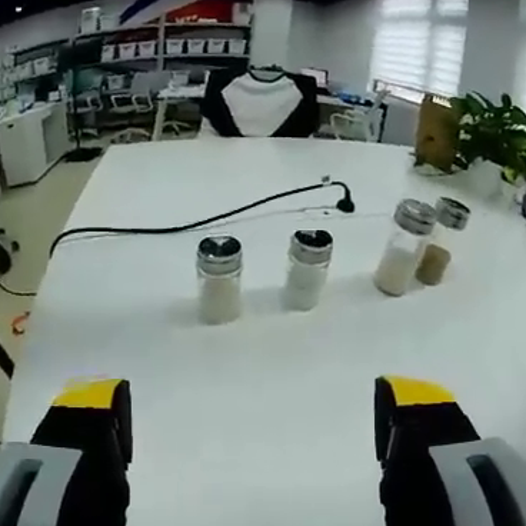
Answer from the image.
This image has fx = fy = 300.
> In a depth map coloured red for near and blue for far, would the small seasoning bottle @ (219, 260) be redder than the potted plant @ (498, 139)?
yes
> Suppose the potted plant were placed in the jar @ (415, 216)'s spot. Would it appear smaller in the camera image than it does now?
no
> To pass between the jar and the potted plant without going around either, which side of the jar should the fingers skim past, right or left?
right
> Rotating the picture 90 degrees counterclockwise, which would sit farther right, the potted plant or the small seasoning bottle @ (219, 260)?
the small seasoning bottle
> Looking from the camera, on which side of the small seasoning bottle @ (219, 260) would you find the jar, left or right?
right
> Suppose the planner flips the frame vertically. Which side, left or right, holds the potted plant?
right
